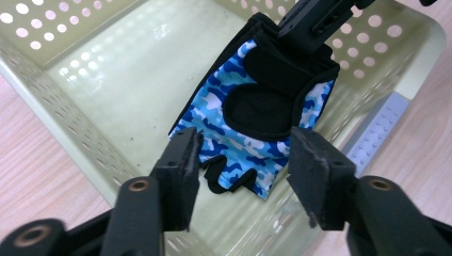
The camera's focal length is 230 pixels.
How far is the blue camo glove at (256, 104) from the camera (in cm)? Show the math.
Real size ~ 11.2 cm
Edge pixels: (208, 179), (290, 52)
Apparent size = sqrt((290 - 208)**2 + (179 - 52)**2) = 151 px
Distance from the camera = focal length * real size / apparent size = 230 * 11.2 / 151 = 17.1 cm
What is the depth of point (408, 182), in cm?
18.7
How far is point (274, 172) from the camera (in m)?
0.177
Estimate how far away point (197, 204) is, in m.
0.187
